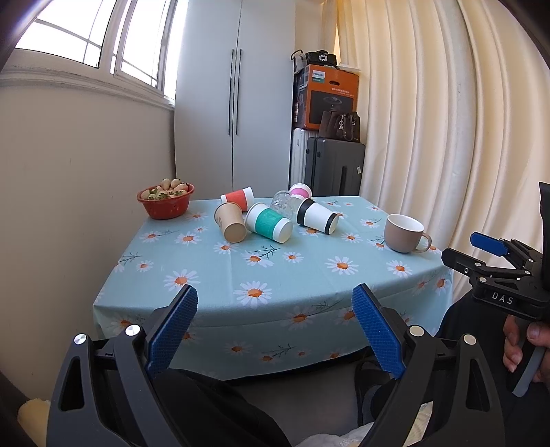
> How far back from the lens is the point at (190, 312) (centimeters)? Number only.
9.9
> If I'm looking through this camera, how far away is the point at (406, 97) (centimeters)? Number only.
90.8
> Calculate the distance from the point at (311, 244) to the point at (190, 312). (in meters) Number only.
0.399
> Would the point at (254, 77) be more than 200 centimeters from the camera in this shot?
Nope.
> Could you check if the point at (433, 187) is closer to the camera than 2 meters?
Yep.
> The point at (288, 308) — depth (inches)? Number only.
12.5
